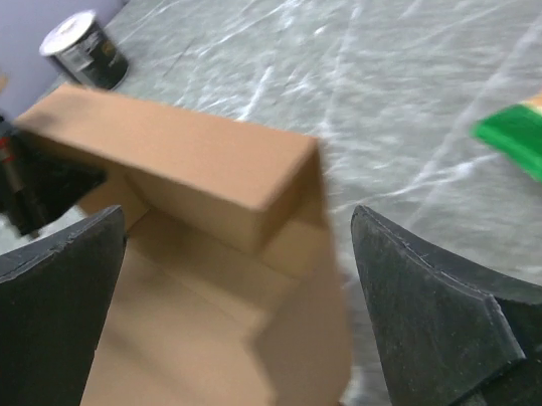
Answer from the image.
Suppose another picture is butted against this photo's right edge. Is the green packet at (x=526, y=131) nearer that shared border than the opposite edge?
(A) yes (B) no
(A)
Which side edge of the frame is the green packet at (x=526, y=131) farthest from: left or right?
(A) left (B) right
(A)
